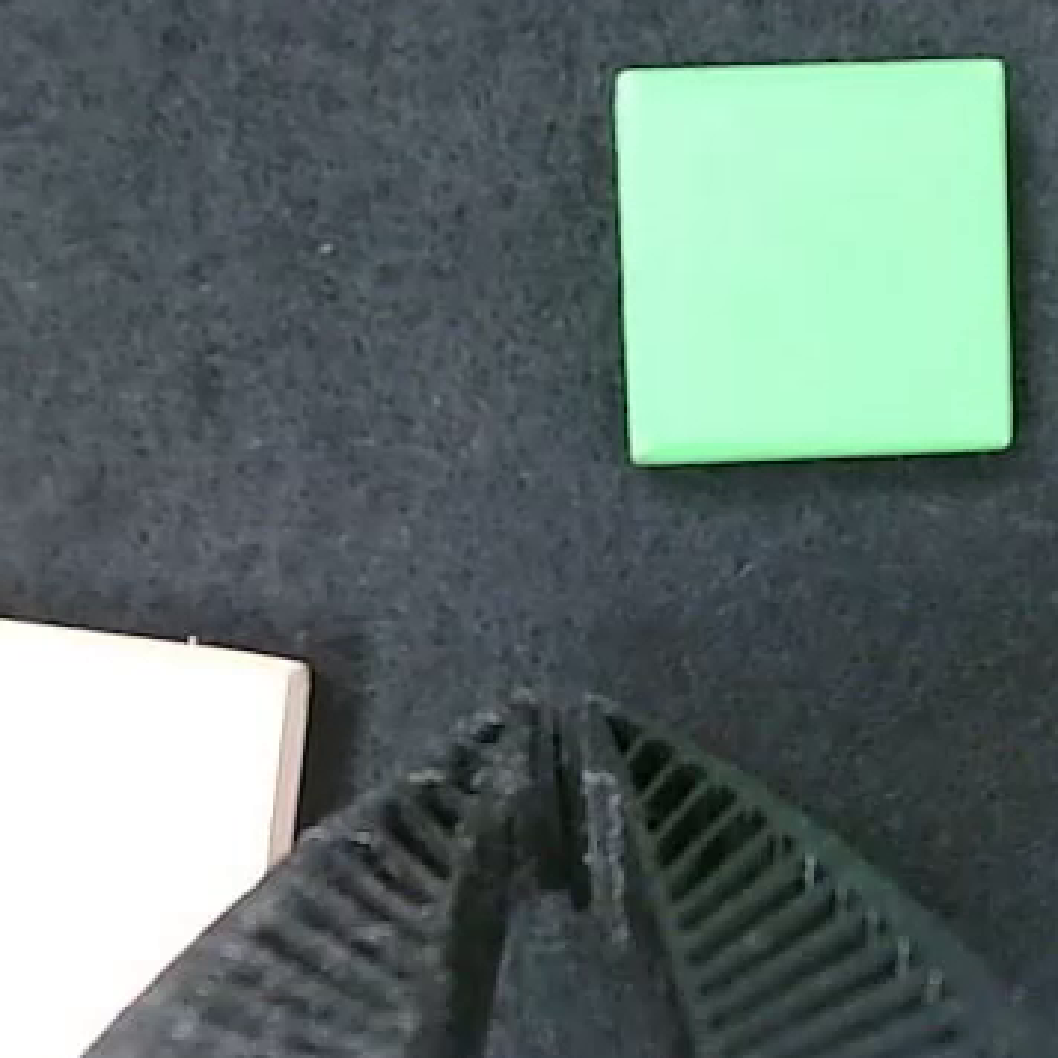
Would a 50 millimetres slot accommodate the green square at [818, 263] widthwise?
yes
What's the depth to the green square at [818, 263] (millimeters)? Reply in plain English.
125 millimetres or so.
